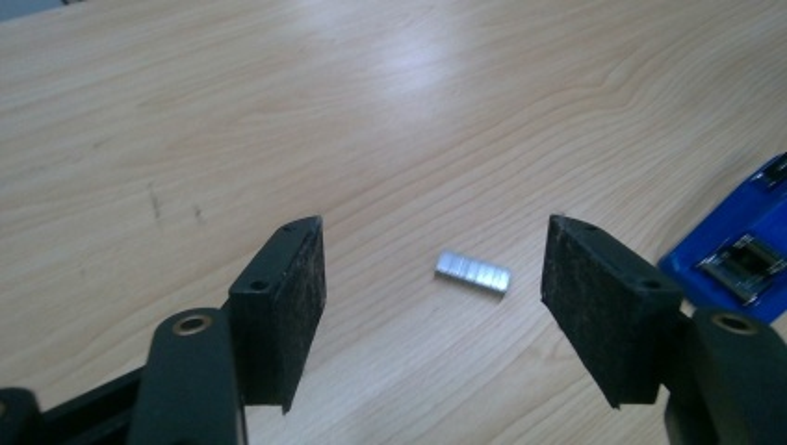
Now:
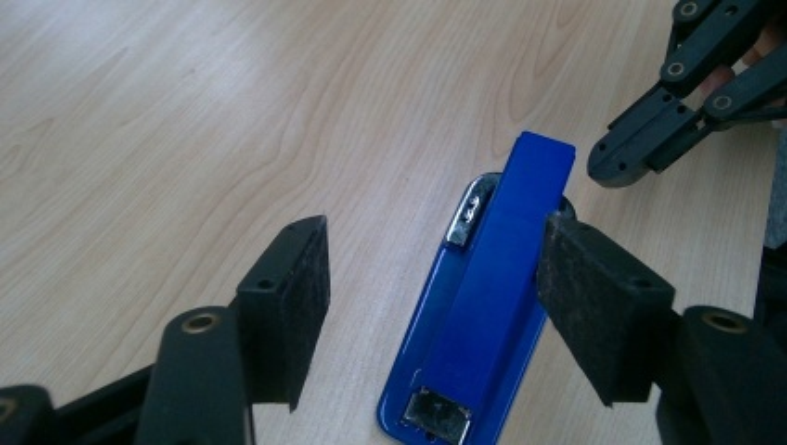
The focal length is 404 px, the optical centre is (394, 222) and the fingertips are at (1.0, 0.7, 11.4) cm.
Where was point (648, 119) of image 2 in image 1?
out of view
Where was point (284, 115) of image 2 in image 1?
[612, 63]
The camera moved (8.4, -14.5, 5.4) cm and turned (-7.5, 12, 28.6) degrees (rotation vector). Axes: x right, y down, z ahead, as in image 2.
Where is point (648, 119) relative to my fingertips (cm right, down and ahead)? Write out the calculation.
Same point in image 1: out of view, so can't triangulate
Estimated depth ≈ 15.2 cm
Right of the camera = (x − centre x) × depth / focal length = (648 − 394) × 15.2 / 404 = 9.6 cm
Down from the camera = (y − centre y) × depth / focal length = (119 − 222) × 15.2 / 404 = -3.9 cm
From the fingertips = (right, down, depth) − fingertips = (9.6, -3.9, 15.2) − (1.0, 0.7, 11.4) = (8.6, -4.6, 3.8) cm
Between the fingers? no
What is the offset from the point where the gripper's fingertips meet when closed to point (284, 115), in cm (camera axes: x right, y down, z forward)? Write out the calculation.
Same point in image 1: (612, 63)
Lens distortion: small
Corrected for the turn = (612, 63) rotated by (7.5, -12, -28.6) degrees = (415, -55)
Shift in y = -55 − 115 = -170 px
Pixels from centre = -55 − 222 = -277 px
Depth = (focal length × move down − pixels from centre × move ahead) / shift = (404 × (-14.5) − (-277) × 5.4) / (-170) = (-5858 − (-1495.8)) / (-170) = -4362.2 / (-170) = 25.7 cm
Right of the camera = (x − centre x) × depth / focal length = (284 − 394) × 25.7 / 404 = -7.0 cm
Down from the camera = (y − centre y) × depth / focal length = (115 − 222) × 25.7 / 404 = -6.8 cm
From the fingertips = (right, down, depth) − fingertips = (-7.0, -6.8, 25.7) − (1.0, 0.7, 11.4) = (-8.0, -7.5, 14.3) cm
Between the fingers? no
